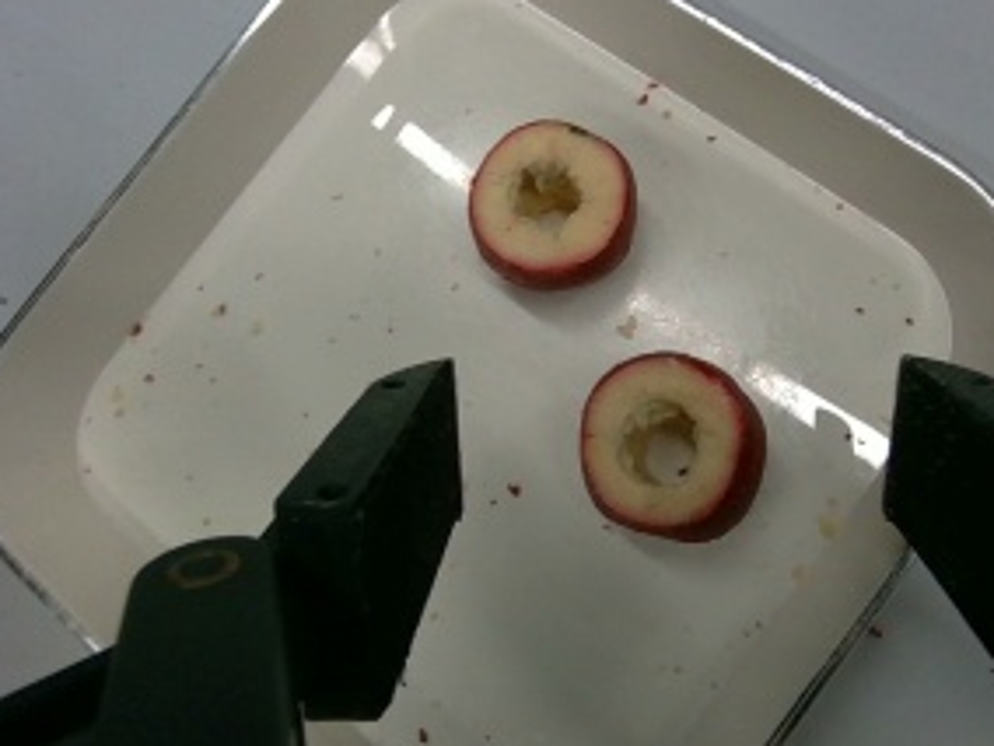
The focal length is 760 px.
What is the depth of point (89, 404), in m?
0.154
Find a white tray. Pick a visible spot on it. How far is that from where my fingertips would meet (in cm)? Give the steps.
Where the fingertips would meet: at (667, 401), depth ≈ 11.2 cm
White tray: at (271, 274), depth ≈ 15.3 cm
Forward = object depth - fingertip depth = 15.3 - 11.2 = 4.1 cm
Right of the fingertips ≈ -7.7 cm
Down from the fingertips ≈ -2.3 cm
Distance = √(forward² + right² + down²) = √(4.1² + (-7.7)² + (-2.3)²) = 9.0 cm
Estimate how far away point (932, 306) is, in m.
0.134
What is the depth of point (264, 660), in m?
0.056
